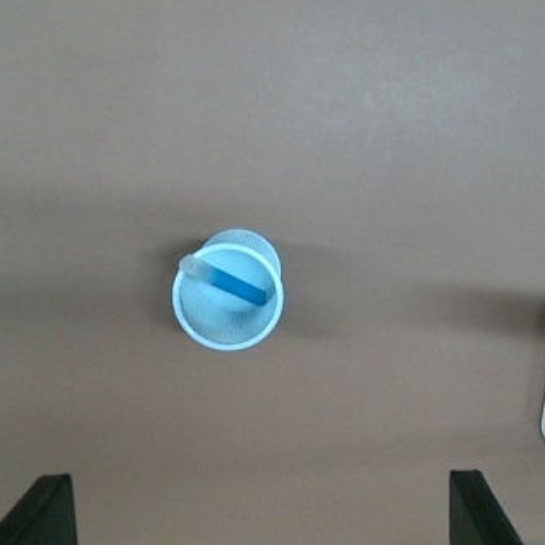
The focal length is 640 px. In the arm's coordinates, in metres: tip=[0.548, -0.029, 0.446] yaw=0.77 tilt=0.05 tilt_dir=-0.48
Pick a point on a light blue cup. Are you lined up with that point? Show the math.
Light blue cup: at (225, 322)
Going straight down, the gripper lands at: (280, 237)
Offset right in the picture ≈ -0.050 m
Offset up in the picture ≈ -0.070 m
Picture right, in the arm's axes = (cos(yaw), sin(yaw)) = (cos(0.77), sin(0.77)) = (0.718, 0.696)
Picture up, in the arm's axes = (-sin(yaw), cos(yaw)) = (-0.696, 0.718)
Move = offset right × picture right + offset up × picture up = -0.050 × (0.718, 0.696) + (-0.070) × (-0.696, 0.718) = (0.013, -0.085) m
Goal = tip + move = (0.548, -0.029) + (0.013, -0.085) = (0.561, -0.114) m
Distance to move = √(0.013² + (-0.085)²) = 0.086 m
Lined up (within 0.02 m)? 0.086 ≥ 0.02, so no
